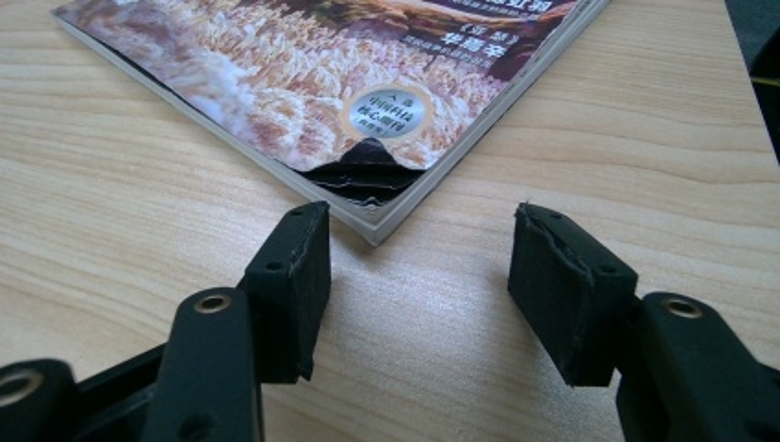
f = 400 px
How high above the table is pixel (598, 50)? Its height is 0.0 centimetres.
